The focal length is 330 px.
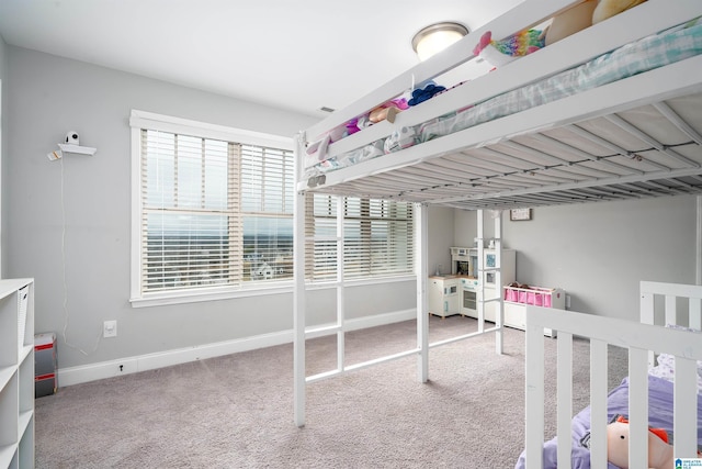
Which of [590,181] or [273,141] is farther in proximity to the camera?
[273,141]

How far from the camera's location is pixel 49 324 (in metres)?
2.38

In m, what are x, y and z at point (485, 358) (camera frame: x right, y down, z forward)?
(1.19, 1.10, 2.90)

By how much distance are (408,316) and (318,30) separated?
3404 mm

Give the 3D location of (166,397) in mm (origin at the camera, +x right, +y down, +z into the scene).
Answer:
(-1269, 1114, 2246)

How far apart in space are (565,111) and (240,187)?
2896 mm

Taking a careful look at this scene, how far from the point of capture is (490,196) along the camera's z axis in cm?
200

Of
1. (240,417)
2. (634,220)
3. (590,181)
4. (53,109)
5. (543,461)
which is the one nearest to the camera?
(543,461)

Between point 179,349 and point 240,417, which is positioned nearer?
point 240,417

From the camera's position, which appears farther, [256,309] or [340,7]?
[256,309]

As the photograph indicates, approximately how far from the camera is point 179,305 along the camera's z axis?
285 centimetres

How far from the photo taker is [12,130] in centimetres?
227

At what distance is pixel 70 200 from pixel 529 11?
3017 mm

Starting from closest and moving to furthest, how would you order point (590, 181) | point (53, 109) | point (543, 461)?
point (543, 461)
point (590, 181)
point (53, 109)

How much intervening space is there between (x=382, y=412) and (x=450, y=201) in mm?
1499

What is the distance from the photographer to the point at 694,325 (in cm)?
195

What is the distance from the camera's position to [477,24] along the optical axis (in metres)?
2.06

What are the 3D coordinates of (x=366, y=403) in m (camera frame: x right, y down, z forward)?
(0.10, 1.10, 2.14)

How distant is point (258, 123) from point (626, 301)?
4.06 m

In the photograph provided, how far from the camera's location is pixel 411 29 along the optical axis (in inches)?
83.1

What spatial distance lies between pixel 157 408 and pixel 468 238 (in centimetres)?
407

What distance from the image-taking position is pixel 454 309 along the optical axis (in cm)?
446

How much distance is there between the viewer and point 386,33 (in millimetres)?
2152
